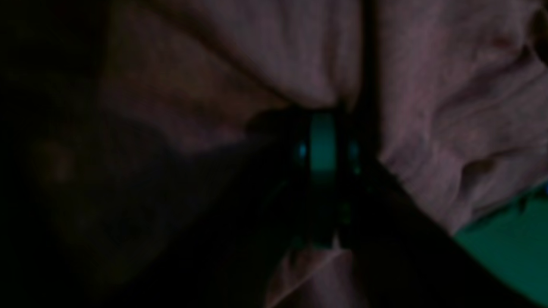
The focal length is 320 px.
The spot at column 127, row 71 closer than 5 centimetres to the lens? (Y/N)
N
depth from camera for the spot at column 104, row 232
Give it in cm. Use a full sentence.
The camera is separated from the spot at column 104, row 232 by 9.2 centimetres.
Depth to the spot at column 243, row 33, please. Give it in cm. Use a full sentence.
The scene depth at the spot at column 243, row 33 is 8.0 centimetres.
